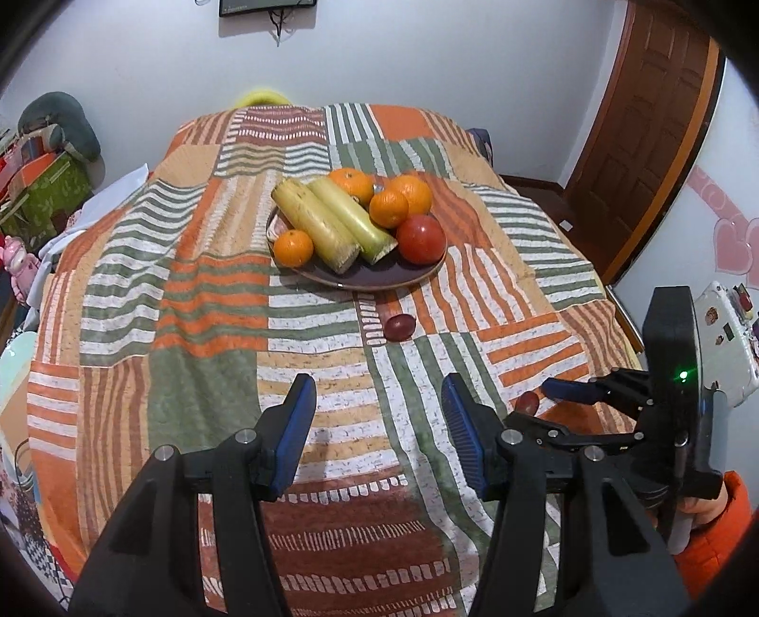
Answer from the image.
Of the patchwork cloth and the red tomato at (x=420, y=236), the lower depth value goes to the patchwork cloth.
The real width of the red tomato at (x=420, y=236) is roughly 4.6 cm.
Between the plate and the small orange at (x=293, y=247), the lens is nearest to the small orange.
